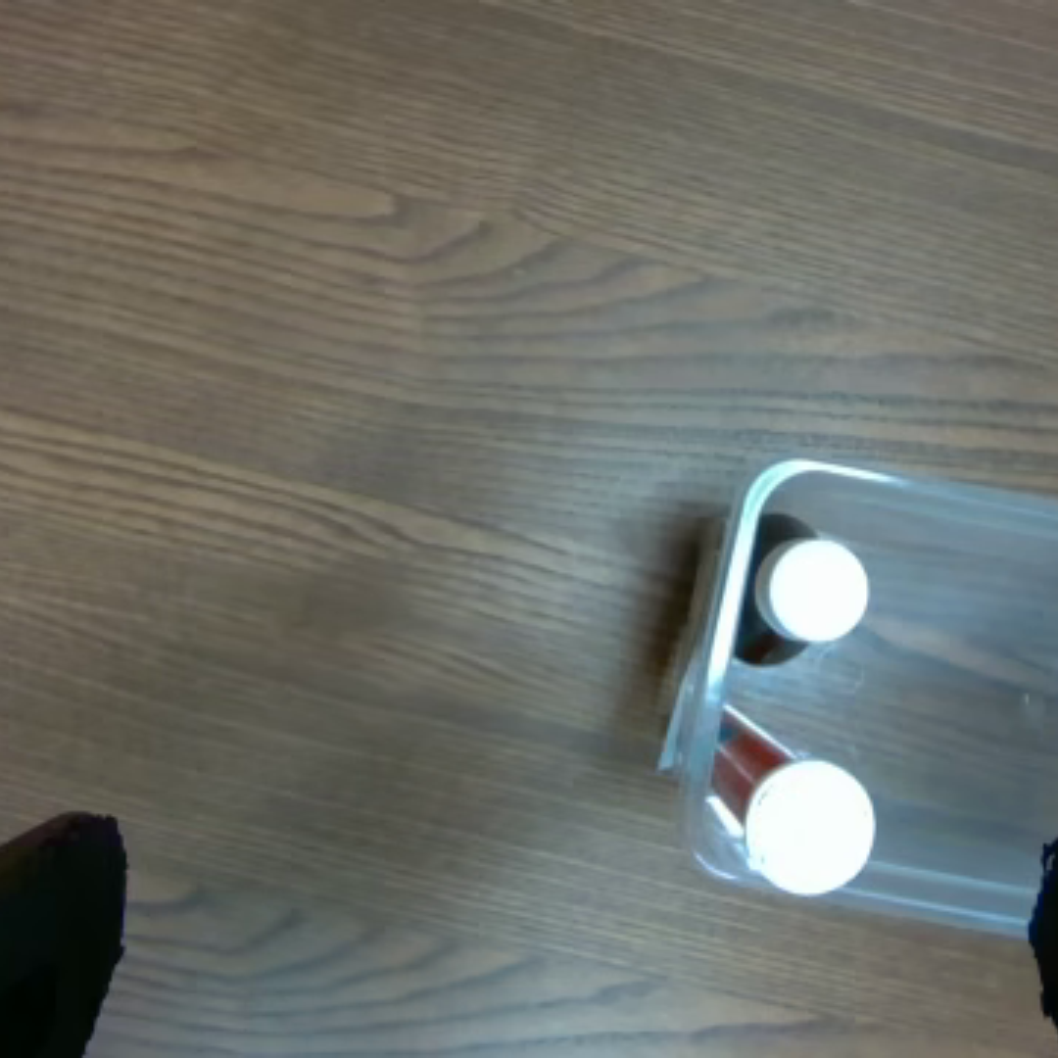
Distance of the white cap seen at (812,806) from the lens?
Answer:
24.5cm
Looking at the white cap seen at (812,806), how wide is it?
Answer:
3.4cm
